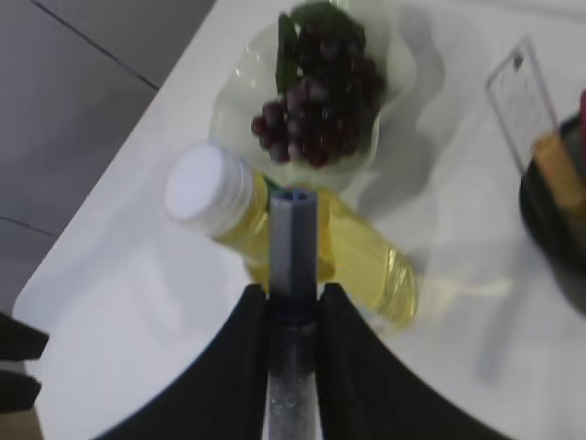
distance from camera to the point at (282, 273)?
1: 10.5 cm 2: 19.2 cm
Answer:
1
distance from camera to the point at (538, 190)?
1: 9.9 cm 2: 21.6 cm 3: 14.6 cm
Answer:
2
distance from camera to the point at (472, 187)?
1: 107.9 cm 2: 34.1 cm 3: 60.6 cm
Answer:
2
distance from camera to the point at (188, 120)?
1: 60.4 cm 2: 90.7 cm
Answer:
1
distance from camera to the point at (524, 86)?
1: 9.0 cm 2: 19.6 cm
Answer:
2
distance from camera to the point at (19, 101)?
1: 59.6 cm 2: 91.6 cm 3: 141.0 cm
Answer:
2
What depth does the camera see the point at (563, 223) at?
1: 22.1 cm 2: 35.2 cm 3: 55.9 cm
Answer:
1
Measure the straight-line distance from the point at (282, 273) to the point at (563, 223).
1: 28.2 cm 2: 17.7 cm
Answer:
2
